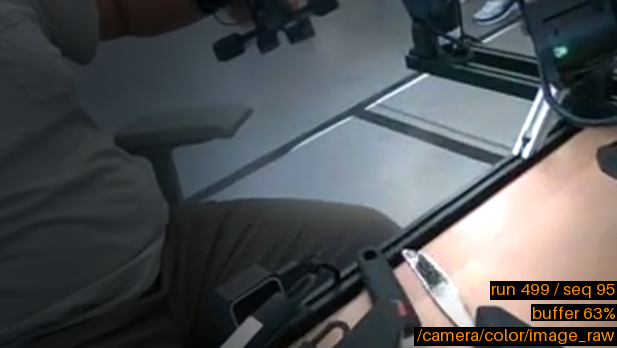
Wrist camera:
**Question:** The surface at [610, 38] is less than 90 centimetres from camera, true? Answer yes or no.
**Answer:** Yes.

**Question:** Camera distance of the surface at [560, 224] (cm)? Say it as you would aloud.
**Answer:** Fifty-one centimetres.

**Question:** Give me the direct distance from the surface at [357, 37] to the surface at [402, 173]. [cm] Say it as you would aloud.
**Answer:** One hundred fifty-one centimetres.

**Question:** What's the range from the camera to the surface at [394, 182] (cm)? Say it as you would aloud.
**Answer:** Two hundred sixteen centimetres.

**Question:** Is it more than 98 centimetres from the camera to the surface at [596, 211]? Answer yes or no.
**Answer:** No.

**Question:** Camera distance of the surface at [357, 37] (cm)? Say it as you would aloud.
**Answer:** Three hundred fifty-one centimetres.

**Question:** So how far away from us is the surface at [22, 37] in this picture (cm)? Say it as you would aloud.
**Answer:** Seventy-one centimetres.

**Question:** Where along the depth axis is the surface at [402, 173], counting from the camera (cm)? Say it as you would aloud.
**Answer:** Two hundred twenty centimetres.

